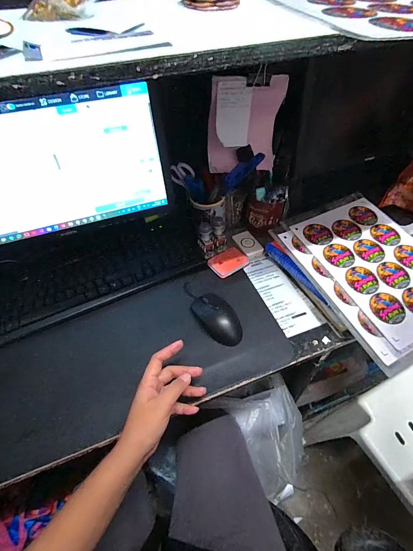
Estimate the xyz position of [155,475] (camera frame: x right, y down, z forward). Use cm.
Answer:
(-12.4, 48.7, 69.3)

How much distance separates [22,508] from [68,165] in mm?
796

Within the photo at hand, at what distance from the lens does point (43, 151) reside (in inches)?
18.63

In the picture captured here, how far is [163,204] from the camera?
607 mm

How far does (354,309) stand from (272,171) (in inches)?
12.86

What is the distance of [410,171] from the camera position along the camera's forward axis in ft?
2.17

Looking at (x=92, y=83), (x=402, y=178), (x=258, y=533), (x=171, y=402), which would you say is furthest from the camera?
(x=402, y=178)

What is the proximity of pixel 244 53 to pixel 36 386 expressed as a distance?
593mm

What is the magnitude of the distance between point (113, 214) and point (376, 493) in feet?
3.73

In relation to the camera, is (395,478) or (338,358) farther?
(338,358)

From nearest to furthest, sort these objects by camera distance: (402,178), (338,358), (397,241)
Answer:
(397,241) → (402,178) → (338,358)

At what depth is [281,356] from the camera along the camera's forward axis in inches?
19.24

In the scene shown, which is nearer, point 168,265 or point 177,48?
point 177,48

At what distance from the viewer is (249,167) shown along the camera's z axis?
0.54 meters

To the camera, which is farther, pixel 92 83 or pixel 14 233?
pixel 14 233

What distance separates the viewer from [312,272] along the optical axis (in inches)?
20.80

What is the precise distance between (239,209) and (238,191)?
52 millimetres

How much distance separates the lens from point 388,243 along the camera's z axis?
0.57m

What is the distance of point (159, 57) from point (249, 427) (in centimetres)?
68.5

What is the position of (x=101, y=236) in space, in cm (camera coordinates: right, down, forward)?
(-21.6, -8.0, 59.0)

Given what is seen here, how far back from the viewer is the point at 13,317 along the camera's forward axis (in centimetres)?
52.7

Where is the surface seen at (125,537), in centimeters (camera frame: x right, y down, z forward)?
(-14.2, 46.1, 50.1)

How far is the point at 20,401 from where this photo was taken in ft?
1.66
